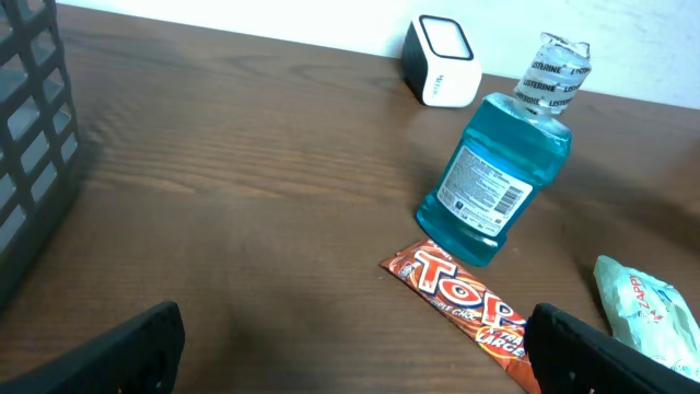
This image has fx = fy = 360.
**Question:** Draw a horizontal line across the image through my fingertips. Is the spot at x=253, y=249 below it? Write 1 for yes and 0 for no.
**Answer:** 0

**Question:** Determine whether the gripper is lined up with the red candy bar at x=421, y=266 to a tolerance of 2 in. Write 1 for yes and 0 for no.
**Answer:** 0

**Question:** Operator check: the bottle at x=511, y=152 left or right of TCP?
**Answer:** right

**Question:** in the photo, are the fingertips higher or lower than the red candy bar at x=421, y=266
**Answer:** lower

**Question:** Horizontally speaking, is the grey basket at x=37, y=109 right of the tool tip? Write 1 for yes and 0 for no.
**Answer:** 0

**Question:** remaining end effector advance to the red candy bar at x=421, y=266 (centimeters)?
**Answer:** 15.1 cm

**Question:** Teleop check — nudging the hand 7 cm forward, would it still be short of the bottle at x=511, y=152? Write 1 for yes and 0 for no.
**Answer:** 1

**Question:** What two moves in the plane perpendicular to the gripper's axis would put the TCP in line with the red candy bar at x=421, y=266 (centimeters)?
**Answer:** 5.4 cm right, 9.5 cm down

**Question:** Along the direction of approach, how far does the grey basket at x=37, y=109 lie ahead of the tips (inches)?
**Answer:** 4.8 in

